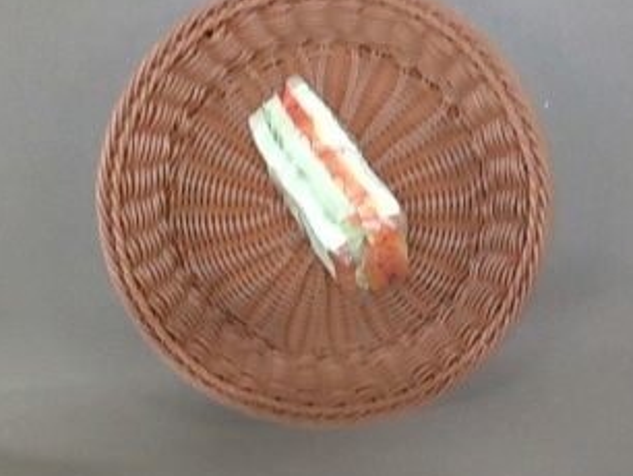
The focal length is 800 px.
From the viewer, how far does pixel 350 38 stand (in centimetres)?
54.3

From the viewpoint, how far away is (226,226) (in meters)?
0.569

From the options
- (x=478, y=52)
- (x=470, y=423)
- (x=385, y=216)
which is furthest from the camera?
(x=470, y=423)

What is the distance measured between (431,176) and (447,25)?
10.5 centimetres

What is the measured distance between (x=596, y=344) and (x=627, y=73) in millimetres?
195

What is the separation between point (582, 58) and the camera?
552 mm

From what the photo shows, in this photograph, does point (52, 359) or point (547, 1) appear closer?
point (547, 1)

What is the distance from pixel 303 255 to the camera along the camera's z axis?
567mm

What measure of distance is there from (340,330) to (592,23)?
0.903ft

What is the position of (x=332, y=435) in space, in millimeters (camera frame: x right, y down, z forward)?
(12, 149, 598)

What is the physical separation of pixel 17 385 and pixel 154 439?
0.108 metres

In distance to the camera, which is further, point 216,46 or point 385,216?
point 216,46

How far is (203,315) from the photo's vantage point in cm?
56.9

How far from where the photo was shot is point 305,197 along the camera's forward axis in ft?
1.564

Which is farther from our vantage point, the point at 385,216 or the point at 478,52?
the point at 478,52

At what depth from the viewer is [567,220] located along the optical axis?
568 mm

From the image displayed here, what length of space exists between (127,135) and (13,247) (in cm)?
13.9

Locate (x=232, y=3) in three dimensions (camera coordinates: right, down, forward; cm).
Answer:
(-5.1, -14.4, 50.8)

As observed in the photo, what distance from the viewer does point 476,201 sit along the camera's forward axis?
0.555m

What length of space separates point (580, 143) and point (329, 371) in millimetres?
239

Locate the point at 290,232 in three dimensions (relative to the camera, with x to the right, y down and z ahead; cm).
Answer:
(-1.7, -0.3, 56.6)

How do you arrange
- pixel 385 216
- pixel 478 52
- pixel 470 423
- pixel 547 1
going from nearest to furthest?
pixel 385 216 → pixel 478 52 → pixel 547 1 → pixel 470 423

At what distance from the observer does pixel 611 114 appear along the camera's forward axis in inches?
21.91
